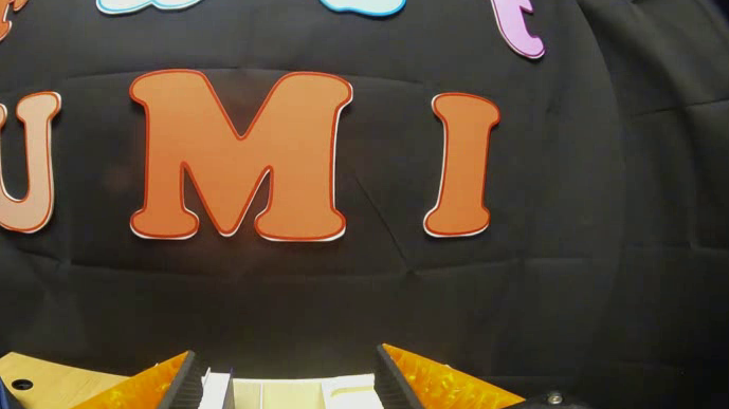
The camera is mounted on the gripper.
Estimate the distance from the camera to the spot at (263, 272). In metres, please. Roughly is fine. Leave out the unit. 0.55
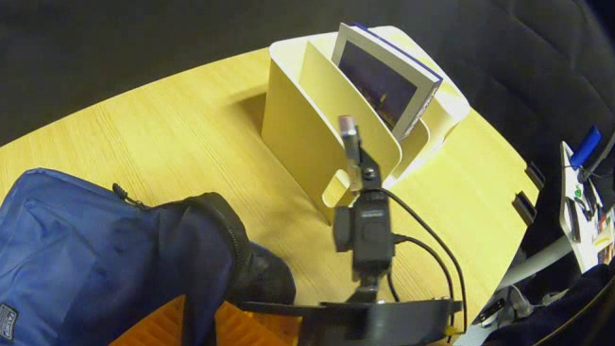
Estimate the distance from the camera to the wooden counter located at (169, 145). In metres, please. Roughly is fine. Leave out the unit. 0.45
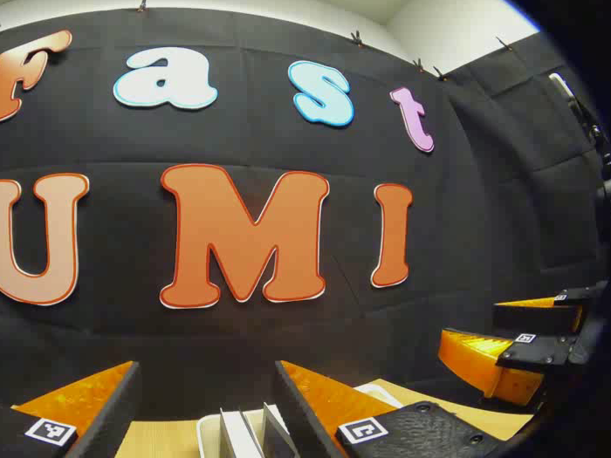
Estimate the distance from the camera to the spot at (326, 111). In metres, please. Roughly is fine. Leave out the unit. 0.65
